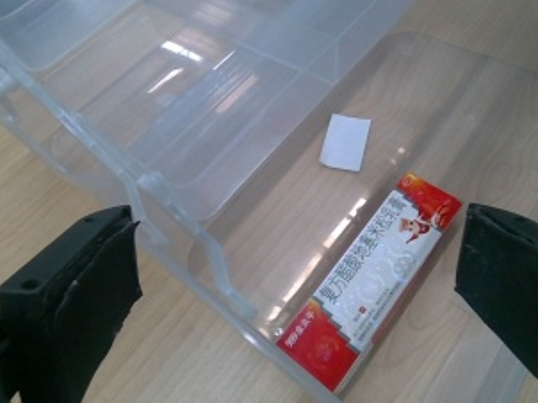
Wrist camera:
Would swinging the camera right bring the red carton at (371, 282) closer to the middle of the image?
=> yes
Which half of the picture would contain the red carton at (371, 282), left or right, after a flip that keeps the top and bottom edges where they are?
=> left
